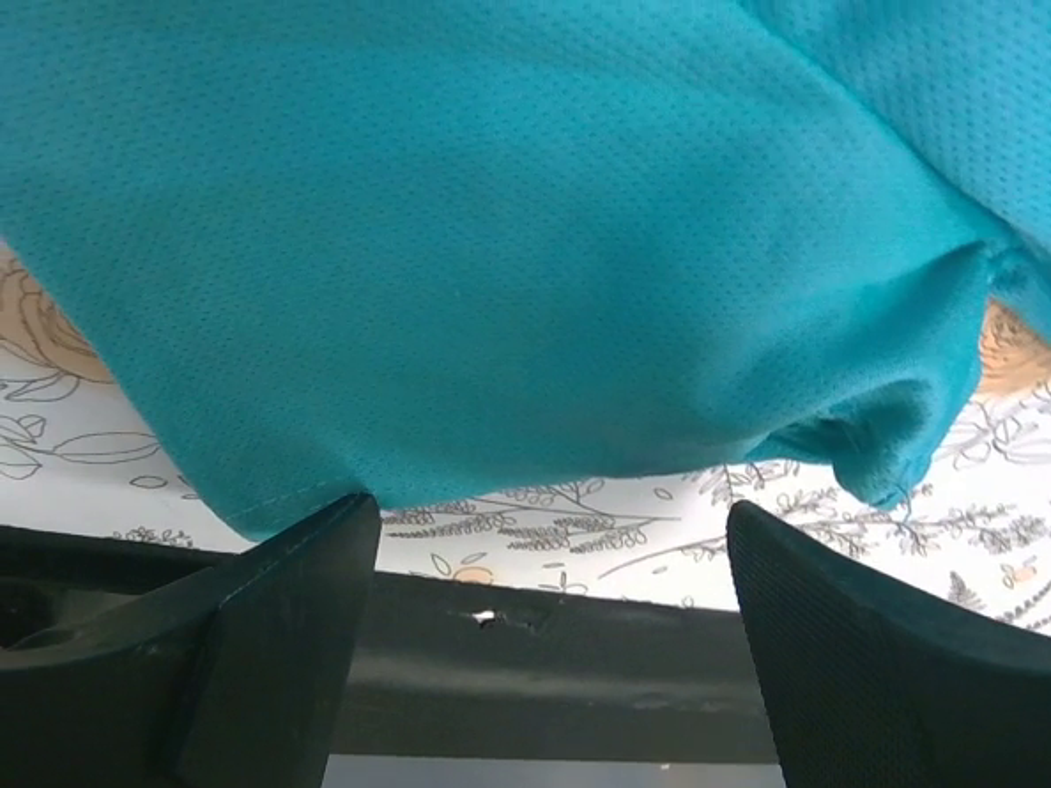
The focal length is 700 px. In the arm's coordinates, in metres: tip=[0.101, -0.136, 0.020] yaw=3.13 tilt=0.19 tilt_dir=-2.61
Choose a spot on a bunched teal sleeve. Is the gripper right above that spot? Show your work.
Bunched teal sleeve: at (531, 231)
Spot straight below the gripper: (539, 484)
Error right in the picture ≈ -0.003 m
Error up in the picture ≈ 0.067 m
Picture right, in the arm's axes = (cos(yaw), sin(yaw)) = (cos(3.13), sin(3.13)) = (-1.000, 0.012)
Picture up, in the arm's axes = (-sin(yaw), cos(yaw)) = (-0.012, -1.000)
Move = error right × picture right + error up × picture up = -0.003 × (-1.000, 0.012) + 0.067 × (-0.012, -1.000) = (0.002, -0.067) m
Goal = tip + move = (0.101, -0.136) + (0.002, -0.067) = (0.103, -0.203) m
Length of the move = √(0.002² + (-0.067)²) = 0.067 m
Lined up (within 0.02 m)? 0.067 ≥ 0.02, so no
